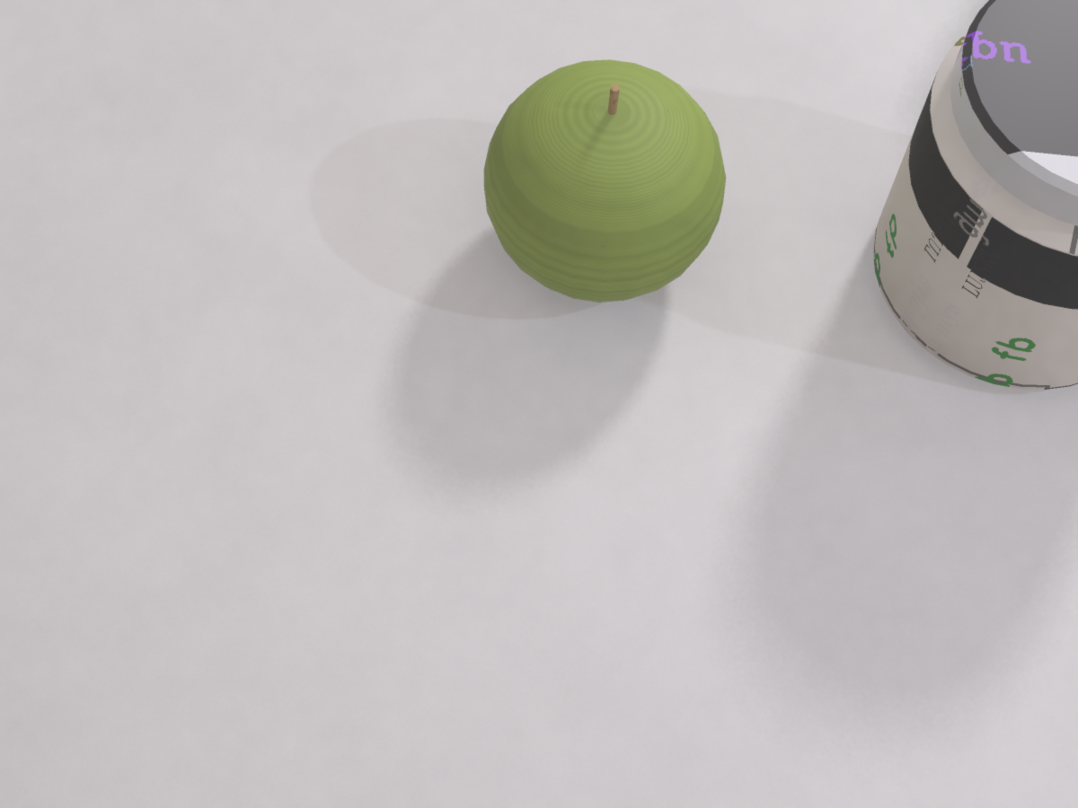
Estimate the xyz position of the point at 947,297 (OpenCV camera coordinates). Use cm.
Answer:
(11.7, -3.1, 43.9)

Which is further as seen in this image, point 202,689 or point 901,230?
point 901,230

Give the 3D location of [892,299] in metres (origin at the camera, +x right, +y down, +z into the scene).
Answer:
(0.108, -0.032, 0.466)

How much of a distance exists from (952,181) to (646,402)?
0.361 ft

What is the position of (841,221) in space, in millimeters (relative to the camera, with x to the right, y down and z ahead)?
(97, -59, 492)

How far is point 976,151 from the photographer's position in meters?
0.399

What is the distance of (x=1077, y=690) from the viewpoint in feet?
1.380

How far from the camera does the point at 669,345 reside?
0.468 metres

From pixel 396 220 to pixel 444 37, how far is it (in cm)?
7.7

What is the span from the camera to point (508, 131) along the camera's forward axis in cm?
43.7

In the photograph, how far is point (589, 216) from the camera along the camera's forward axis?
42.4 cm

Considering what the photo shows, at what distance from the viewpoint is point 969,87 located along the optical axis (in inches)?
15.64

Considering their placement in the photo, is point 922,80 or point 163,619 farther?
point 922,80

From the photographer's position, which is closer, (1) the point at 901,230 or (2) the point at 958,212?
(2) the point at 958,212

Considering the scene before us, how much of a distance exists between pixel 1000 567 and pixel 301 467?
0.667 feet

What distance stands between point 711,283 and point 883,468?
79mm

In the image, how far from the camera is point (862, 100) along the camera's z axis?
20.30 inches

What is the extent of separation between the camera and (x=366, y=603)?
0.426 metres

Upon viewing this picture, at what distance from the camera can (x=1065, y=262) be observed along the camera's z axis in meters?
0.400

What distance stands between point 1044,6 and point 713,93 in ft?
0.427

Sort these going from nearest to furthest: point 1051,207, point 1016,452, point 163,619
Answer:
point 1051,207
point 163,619
point 1016,452

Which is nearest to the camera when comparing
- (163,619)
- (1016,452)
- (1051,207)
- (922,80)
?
(1051,207)

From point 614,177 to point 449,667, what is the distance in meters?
0.142
